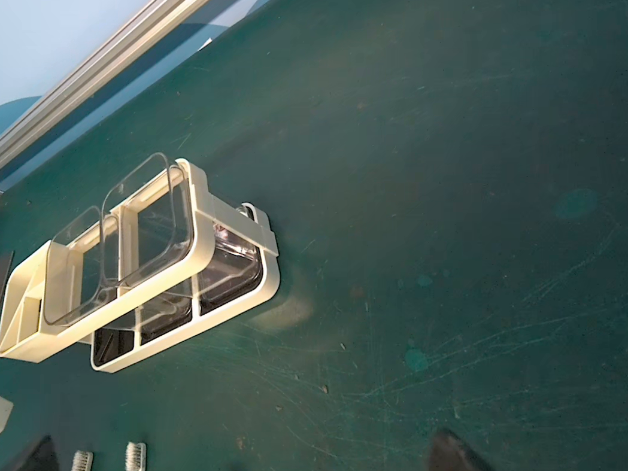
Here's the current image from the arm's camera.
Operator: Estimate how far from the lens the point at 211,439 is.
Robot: Close to 12.1 inches.
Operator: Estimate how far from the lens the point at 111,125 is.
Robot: Close to 22.2 inches.
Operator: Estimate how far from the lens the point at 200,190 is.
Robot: Close to 10.8 inches.
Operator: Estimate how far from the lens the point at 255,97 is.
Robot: Close to 16.4 inches.
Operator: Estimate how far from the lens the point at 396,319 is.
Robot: Close to 10.8 inches.
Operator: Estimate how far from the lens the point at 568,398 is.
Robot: Close to 8.8 inches.
